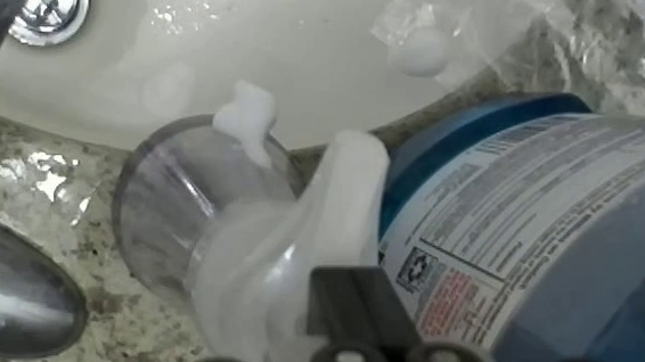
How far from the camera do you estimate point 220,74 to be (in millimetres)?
345

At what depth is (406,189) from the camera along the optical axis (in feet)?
1.02

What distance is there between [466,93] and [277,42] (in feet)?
0.27

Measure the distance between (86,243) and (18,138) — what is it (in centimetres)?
4.9

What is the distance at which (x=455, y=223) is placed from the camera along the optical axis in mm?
264

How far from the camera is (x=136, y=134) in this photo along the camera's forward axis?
0.34 m

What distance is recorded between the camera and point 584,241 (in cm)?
20.4

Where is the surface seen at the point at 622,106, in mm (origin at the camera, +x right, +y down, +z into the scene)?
(124, -31, 380)

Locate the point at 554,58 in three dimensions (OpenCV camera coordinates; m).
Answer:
(0.094, -0.050, 0.371)

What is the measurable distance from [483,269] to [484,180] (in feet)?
0.15

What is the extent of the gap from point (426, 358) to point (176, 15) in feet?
0.78

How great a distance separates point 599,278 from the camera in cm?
18.9

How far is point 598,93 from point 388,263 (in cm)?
14.2

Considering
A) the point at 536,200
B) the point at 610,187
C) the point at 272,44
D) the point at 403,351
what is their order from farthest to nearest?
1. the point at 272,44
2. the point at 536,200
3. the point at 610,187
4. the point at 403,351

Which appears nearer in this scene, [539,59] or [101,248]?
[101,248]

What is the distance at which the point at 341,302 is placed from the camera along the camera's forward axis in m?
0.15

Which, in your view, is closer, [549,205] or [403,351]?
[403,351]

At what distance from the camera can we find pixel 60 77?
1.070 ft

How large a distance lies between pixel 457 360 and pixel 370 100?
24.0 cm

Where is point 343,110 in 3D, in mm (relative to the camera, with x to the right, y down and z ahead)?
(8, -29, 361)

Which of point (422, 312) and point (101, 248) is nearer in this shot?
point (422, 312)

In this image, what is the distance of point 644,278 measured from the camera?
178mm

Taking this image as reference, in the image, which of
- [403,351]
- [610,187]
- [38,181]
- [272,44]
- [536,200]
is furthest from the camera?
[272,44]
